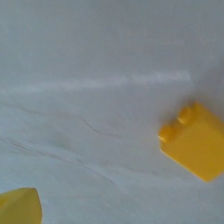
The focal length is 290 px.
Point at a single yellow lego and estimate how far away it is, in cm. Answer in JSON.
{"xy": [202, 140], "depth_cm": 15.7}
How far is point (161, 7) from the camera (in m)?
0.136
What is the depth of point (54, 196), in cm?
20.7
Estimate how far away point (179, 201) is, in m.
0.205
